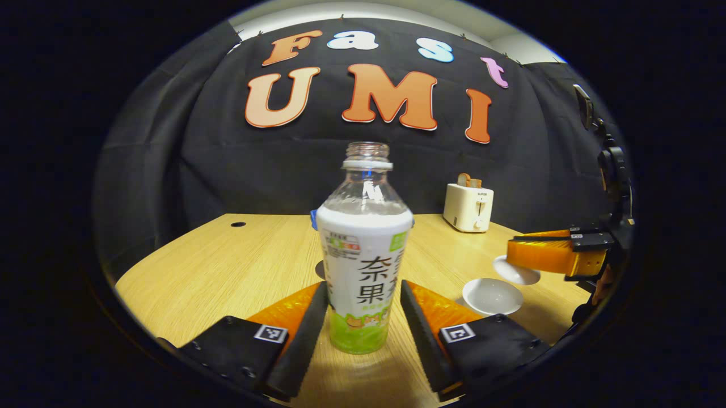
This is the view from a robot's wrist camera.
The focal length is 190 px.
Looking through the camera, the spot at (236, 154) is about 51.4cm away.
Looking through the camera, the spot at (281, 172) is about 56.1cm away.
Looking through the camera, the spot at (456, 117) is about 55.1cm away.
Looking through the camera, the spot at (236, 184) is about 54.8cm away.
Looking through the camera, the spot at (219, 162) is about 51.0cm away.
